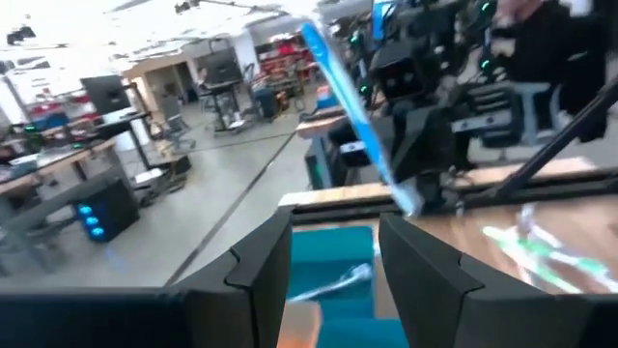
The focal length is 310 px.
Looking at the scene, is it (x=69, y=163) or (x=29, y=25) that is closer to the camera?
(x=69, y=163)

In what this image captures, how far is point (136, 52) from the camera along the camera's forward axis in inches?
210.25

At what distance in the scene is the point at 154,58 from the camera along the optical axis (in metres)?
5.497

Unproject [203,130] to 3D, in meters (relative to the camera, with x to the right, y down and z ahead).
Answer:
(-2.247, -0.955, 6.508)

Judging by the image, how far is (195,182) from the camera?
429.0 centimetres

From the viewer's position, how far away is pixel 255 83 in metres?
5.959

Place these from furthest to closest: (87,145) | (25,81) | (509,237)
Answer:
(25,81)
(87,145)
(509,237)

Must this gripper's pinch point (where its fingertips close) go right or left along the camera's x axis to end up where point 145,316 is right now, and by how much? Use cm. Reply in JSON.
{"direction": "left", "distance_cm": 2.9}

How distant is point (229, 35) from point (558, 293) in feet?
20.170

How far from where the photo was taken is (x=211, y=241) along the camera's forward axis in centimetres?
268.8

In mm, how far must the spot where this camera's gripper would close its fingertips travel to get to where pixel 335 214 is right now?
657

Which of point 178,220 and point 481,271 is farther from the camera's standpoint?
point 178,220

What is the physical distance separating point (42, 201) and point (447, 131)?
3814 mm

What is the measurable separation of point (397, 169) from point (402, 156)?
0.014 m

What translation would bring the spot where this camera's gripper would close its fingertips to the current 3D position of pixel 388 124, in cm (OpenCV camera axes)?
(6.6, -7.1, 19.9)

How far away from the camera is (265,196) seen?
3.291 m

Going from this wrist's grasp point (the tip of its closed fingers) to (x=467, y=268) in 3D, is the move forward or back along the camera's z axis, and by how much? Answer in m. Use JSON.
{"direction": "back", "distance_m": 0.043}

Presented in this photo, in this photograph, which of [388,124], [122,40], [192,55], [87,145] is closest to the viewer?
[388,124]

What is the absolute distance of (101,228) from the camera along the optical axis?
318.3 centimetres

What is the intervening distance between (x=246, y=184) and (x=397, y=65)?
140.22 inches

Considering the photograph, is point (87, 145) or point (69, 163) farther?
point (87, 145)

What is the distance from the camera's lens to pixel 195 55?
568.0 centimetres

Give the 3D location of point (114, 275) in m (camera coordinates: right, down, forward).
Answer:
(-1.610, 0.810, 2.536)

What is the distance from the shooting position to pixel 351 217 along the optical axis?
744 mm

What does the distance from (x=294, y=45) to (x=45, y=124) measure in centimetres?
394.0

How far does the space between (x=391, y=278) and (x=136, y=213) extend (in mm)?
4022

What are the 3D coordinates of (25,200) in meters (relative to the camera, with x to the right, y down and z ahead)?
(-2.694, 0.224, 2.920)
